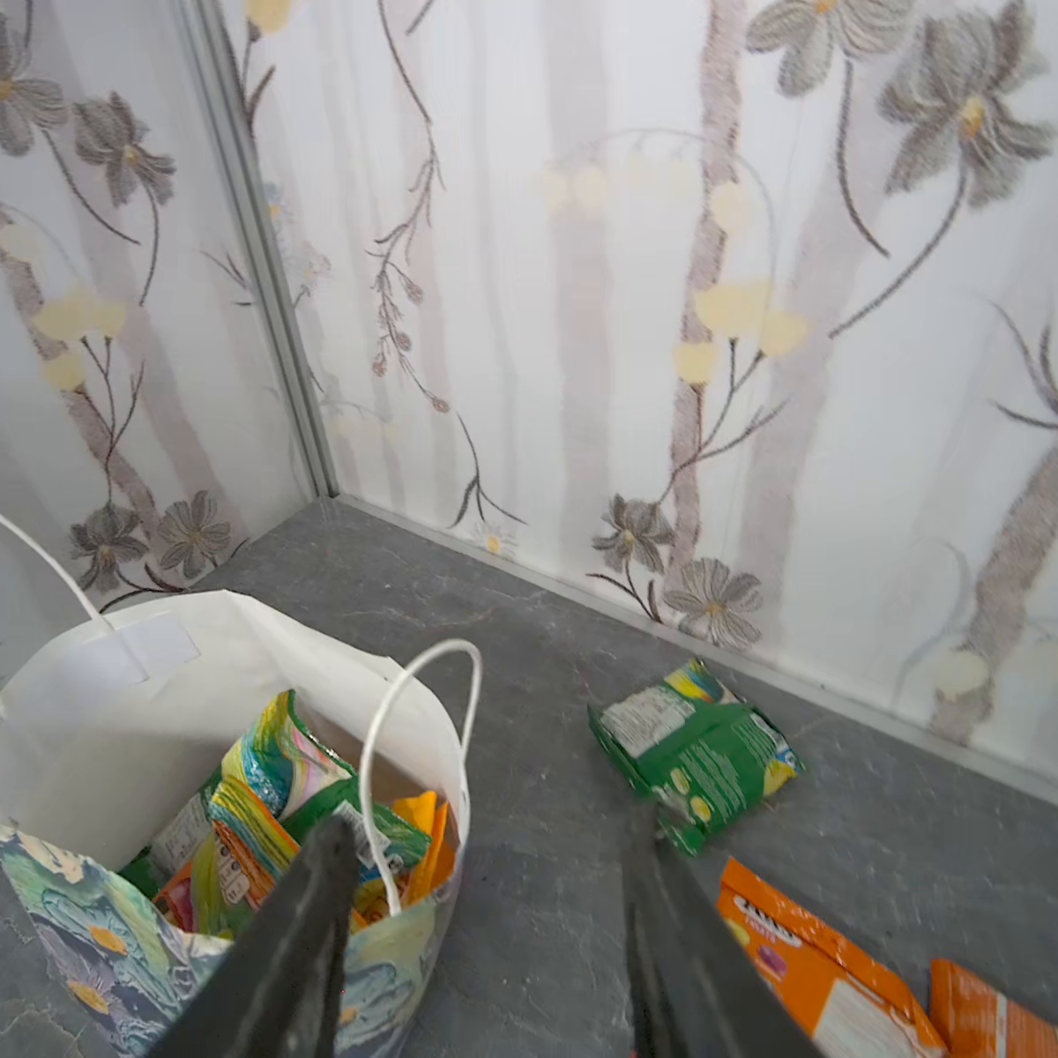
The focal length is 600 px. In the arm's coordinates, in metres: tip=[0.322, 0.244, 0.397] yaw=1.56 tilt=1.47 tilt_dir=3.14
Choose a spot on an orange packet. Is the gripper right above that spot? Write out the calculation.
Orange packet: pixel (856, 1008)
Going straight down, the gripper lands: below the image
Gap right in the image ≈ 0.190 m
Gap up in the image ≈ 0.096 m
Image right, in the arm's axes = (cos(yaw), sin(yaw)) = (cos(1.56), sin(1.56)) = (0.011, 1.000)
Image up, in the arm's axes = (-sin(yaw), cos(yaw)) = (-1.000, 0.011)
Move = gap right × image right + gap up × image up = 0.190 × (0.011, 1.000) + 0.096 × (-1.000, 0.011) = (-0.094, 0.191) m
New position = tip + move = (0.322, 0.244) + (-0.094, 0.191) = (0.228, 0.435) m
Length of the move = √((-0.094)² + 0.191²) = 0.213 m
Lined up (within 0.02 m)? 0.213 ≥ 0.02, so no
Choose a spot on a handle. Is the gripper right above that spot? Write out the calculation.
Handle: pixel (103, 622)
Going straight down, the gripper lands: below the image
Gap right in the image ≈ -0.225 m
Gap up in the image ≈ 0.204 m
Image right, in the arm's axes = (cos(yaw), sin(yaw)) = (cos(1.56), sin(1.56)) = (0.011, 1.000)
Image up, in the arm's axes = (-sin(yaw), cos(yaw)) = (-1.000, 0.011)
Move = gap right × image right + gap up × image up = -0.225 × (0.011, 1.000) + 0.204 × (-1.000, 0.011) = (-0.206, -0.223) m
New position = tip + move = (0.322, 0.244) + (-0.206, -0.223) = (0.116, 0.021) m
Length of the move = √((-0.206)² + (-0.223)²) = 0.304 m
Lined up (within 0.02 m)? 0.304 ≥ 0.02, so no
